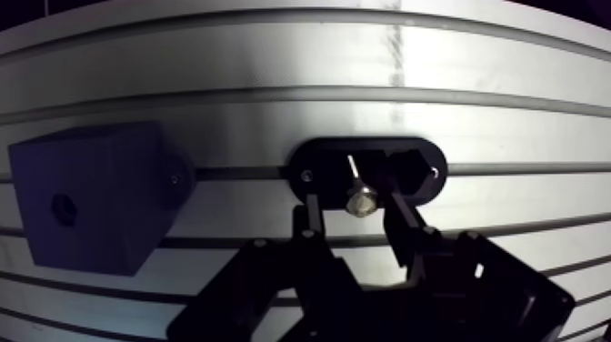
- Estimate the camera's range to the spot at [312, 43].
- about 20.3 cm
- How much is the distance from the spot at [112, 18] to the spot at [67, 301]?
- about 24.4 cm
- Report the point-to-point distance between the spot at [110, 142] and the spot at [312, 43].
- about 13.0 cm
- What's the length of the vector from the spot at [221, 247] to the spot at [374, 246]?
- about 10.8 cm
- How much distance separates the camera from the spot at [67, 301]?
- about 25.5 cm
